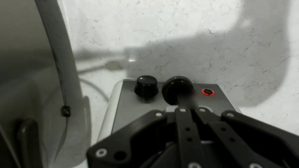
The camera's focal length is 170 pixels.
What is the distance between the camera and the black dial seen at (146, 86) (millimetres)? 196 mm.
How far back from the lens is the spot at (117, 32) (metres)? 0.222 m.
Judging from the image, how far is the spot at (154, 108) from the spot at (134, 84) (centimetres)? 5.1 cm.
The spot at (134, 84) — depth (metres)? 0.222 m.
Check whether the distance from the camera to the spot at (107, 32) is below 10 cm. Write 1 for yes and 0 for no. 0
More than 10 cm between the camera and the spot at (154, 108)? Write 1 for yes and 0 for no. 1
